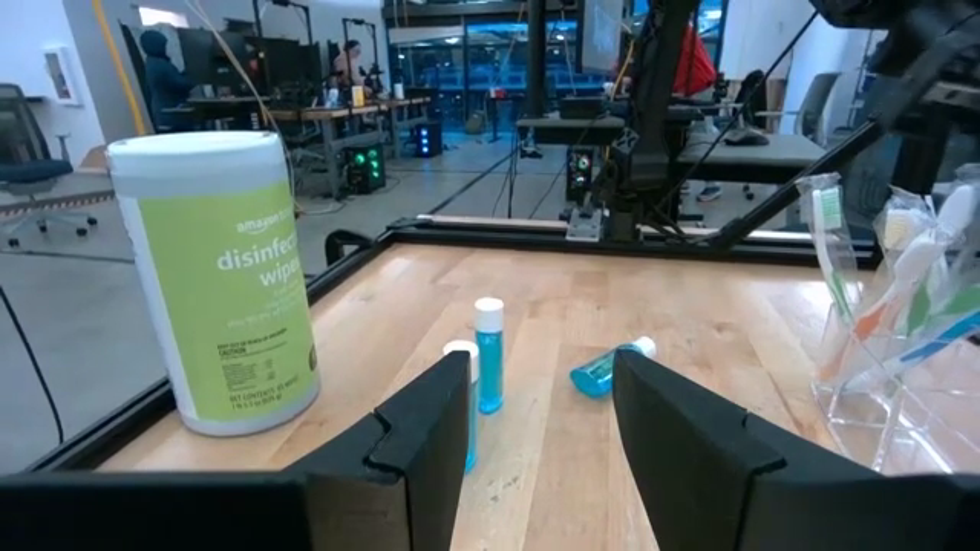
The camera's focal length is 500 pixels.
Estimate the distance between the camera and the green wipes canister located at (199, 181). I need it in mm. Return JSON.
Answer: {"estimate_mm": 310}
what's the side-to-side gap from the fingers to the green wipes canister
I need it in mm. Return JSON. Count right as positive.
Answer: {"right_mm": -197}
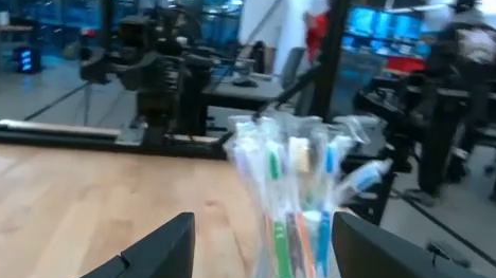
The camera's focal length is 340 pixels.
Estimate the distance between the camera and the toothbrush located at (281, 243). I need it in mm. Return JSON.
Answer: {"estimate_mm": 293}
what's the side-to-side gap from the fingers to the toothbrush located at (281, 243)
I need it in mm. Return JSON. Positive means right.
Answer: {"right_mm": 33}
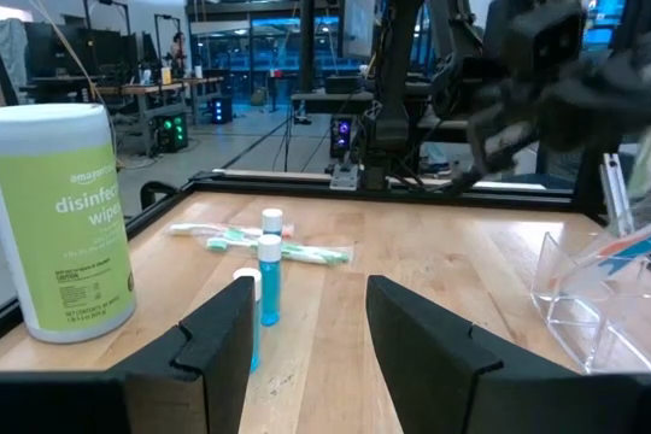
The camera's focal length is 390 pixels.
Estimate the distance between the camera and the green wipes canister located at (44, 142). I need it in mm. Return JSON.
Answer: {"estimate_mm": 311}
what's the side-to-side gap from the fingers to the green wipes canister
I need it in mm. Return JSON. Use signs: + is right.
Answer: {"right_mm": -195}
